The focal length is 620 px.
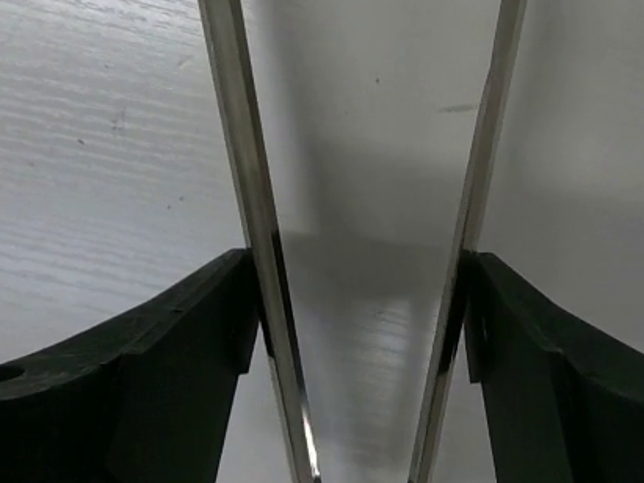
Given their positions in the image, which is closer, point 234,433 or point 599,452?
point 599,452

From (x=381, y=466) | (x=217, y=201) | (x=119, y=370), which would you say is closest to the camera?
(x=119, y=370)

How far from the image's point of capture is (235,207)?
162 mm

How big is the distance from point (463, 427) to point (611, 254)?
64 mm

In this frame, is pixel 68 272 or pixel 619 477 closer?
pixel 619 477

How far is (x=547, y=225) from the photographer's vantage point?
0.507ft

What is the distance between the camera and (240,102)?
0.15 meters

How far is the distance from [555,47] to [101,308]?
13.7cm

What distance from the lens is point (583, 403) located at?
0.07 m

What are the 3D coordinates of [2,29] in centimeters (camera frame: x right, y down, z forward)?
(-7.8, -5.2, 15.3)

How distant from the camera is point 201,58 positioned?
150mm

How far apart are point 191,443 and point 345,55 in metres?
0.09

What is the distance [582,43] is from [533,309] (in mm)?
74

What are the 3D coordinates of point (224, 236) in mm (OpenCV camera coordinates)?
(-25, -2, 165)

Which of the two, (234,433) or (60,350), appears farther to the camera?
(234,433)

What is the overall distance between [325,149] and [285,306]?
0.04m

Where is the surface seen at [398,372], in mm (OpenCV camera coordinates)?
(22, 36, 173)

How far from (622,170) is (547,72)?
0.03m

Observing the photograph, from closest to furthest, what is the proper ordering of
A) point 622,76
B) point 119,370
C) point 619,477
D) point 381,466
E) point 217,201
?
point 619,477, point 119,370, point 622,76, point 217,201, point 381,466

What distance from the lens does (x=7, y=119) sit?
0.16m

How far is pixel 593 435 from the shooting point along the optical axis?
0.06m

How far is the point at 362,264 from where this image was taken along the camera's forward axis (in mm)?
163

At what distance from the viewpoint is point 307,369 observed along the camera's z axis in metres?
0.18
